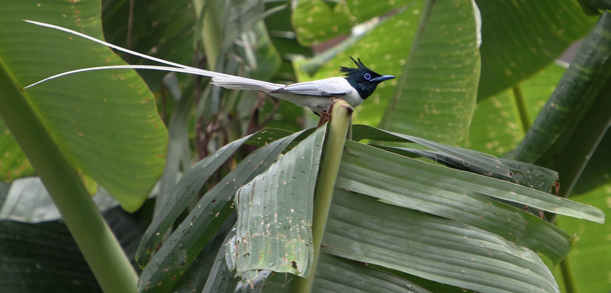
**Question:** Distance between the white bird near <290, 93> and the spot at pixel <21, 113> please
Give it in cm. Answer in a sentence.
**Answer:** The estimated distance from the spot at pixel <21, 113> to the white bird near <290, 93> is 32.9cm.

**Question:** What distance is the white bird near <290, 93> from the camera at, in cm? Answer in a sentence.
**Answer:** Relative to the camera, the white bird near <290, 93> sits at a depth of 77.6cm.

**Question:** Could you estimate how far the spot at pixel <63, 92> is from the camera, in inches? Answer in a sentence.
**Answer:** The depth of the spot at pixel <63, 92> is 34.9in.

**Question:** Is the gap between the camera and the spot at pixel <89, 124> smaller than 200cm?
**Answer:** Yes.

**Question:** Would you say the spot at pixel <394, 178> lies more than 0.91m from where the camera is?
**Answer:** No.

